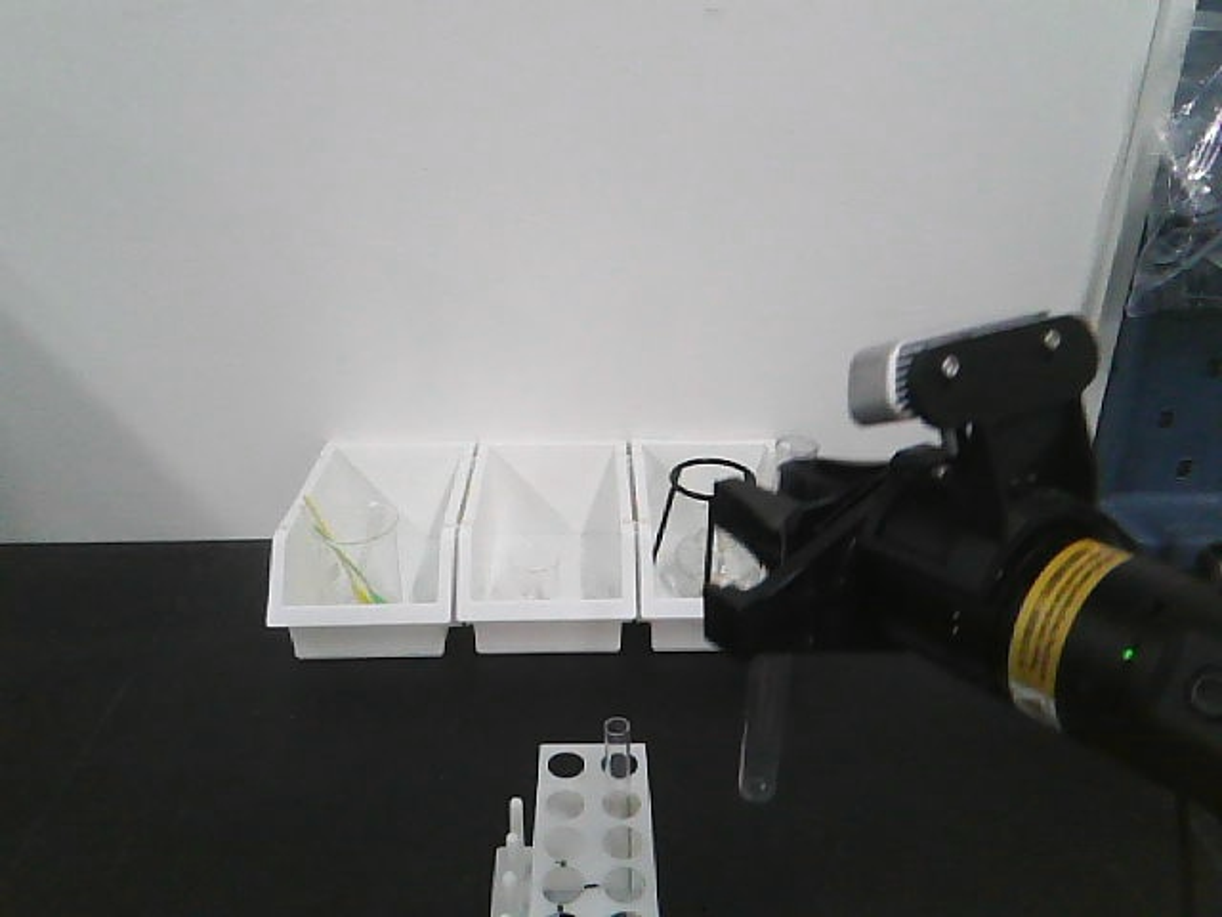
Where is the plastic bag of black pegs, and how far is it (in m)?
(1177, 268), 0.828 m
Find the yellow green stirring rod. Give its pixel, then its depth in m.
(367, 593), 0.900 m
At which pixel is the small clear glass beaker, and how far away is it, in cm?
(533, 583), 92.3 cm
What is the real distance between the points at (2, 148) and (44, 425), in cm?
27.4
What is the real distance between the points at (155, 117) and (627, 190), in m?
0.433
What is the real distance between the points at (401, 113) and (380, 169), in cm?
5.4
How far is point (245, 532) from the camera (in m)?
1.025
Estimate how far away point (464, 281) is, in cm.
91.4
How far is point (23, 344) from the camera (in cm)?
92.7
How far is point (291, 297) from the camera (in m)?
0.920
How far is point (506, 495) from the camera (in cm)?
100.0
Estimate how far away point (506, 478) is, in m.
0.994
